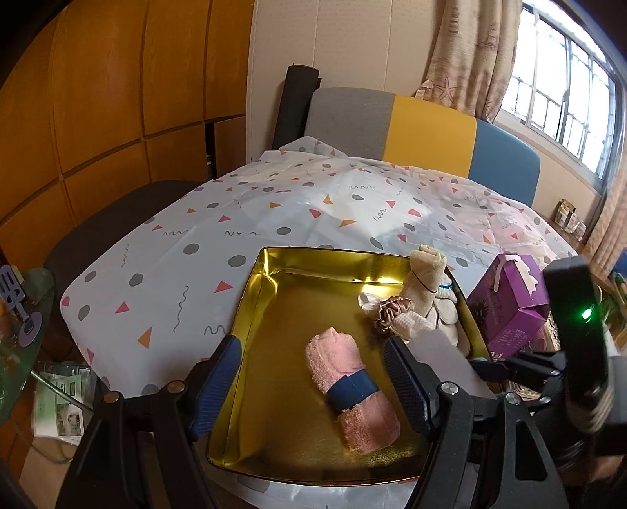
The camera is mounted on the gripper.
pixel of the shallow gold metal tray: <251, 298>
brown satin scrunchie pixel: <392, 311>
